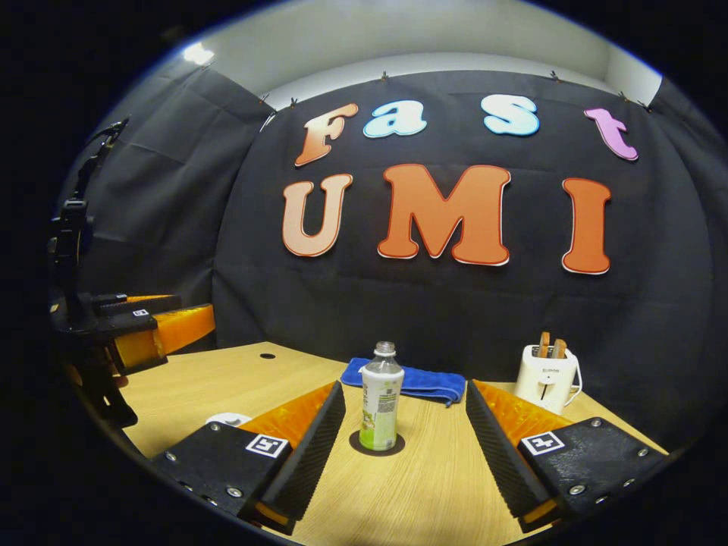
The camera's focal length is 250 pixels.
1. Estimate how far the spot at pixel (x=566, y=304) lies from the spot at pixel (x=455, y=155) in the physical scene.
46.1 cm
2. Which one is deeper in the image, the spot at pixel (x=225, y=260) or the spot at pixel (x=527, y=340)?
The spot at pixel (x=225, y=260)
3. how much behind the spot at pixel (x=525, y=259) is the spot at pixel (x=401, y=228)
11.2 cm
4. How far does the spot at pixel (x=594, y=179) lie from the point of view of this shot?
33.2 cm
